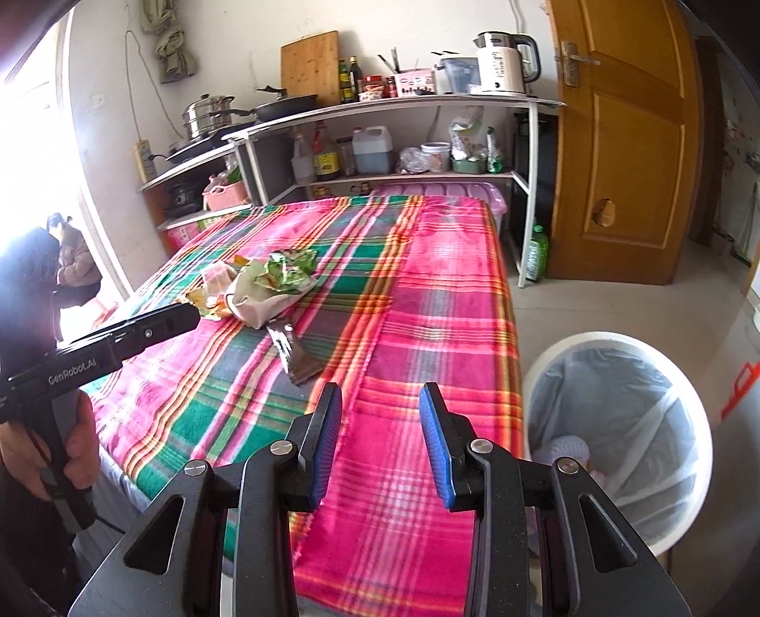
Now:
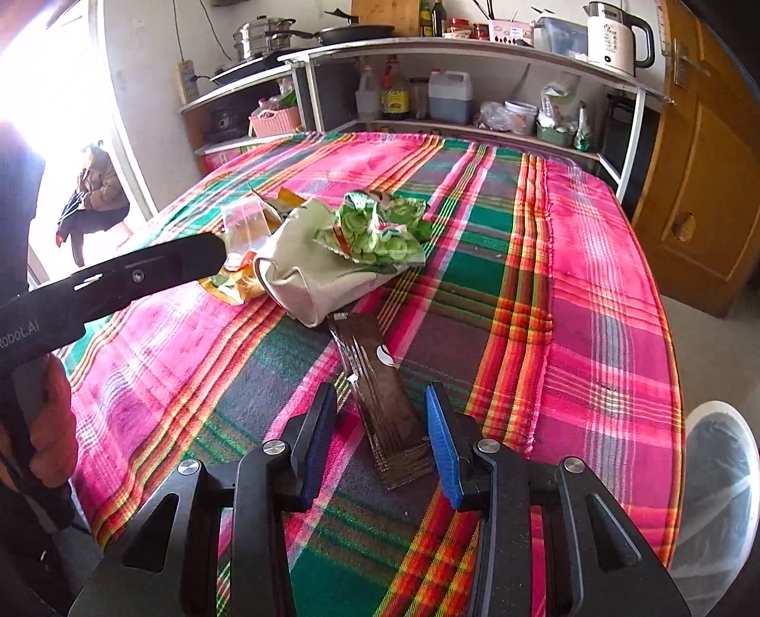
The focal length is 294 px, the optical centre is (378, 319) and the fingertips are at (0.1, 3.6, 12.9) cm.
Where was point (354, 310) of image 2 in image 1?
[280, 316]
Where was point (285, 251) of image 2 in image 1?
[240, 290]
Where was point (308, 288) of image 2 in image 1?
[253, 304]
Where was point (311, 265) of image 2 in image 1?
[255, 296]
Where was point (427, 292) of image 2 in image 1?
[319, 300]
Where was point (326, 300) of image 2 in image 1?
[264, 311]
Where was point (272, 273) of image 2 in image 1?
[235, 300]
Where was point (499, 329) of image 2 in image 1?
[358, 310]
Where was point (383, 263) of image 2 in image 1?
[292, 288]
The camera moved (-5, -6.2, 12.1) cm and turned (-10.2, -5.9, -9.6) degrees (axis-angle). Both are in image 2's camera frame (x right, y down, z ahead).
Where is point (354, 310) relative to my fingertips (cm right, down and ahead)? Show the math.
Same point in image 1: (280, 316)
Lens distortion: small
With the camera's turn undone = (280, 316) rotated by (10.2, 5.9, 9.6) degrees = (317, 250)
Disparity in y = 250 - 310 = -60 px
Pixels from centre = 250 - 319 = -69 px
Depth = (focal length * move down - pixels from centre * move ahead) / disparity = (294 * (-6.2) - (-69) * 12.1) / (-60) = (-1822.8 - (-834.9)) / (-60) = -987.9 / (-60) = 16.5 cm
Right of the camera = (x - centre x) * depth / focal length = (354 - 378) * 16.5 / 294 = -1.3 cm
Down from the camera = (y - centre y) * depth / focal length = (310 - 319) * 16.5 / 294 = -0.5 cm
From the fingertips = (right, down, depth) - fingertips = (-1.3, -0.5, 16.5) - (0.1, 3.6, 12.9) = (-1.4, -4.1, 3.6) cm
Between the fingers? no
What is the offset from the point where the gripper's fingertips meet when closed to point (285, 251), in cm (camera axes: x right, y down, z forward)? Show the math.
Same point in image 1: (240, 290)
Lens distortion: too large to triangulate
Depth by eye: about 14.2 cm
Right of the camera: about -4.7 cm
Down from the camera: about -3.5 cm
From the fingertips = (right, down, depth) - fingertips = (-4.7, -3.5, 14.2) - (0.1, 3.6, 12.9) = (-4.8, -7.1, 1.3) cm
Between the fingers? no
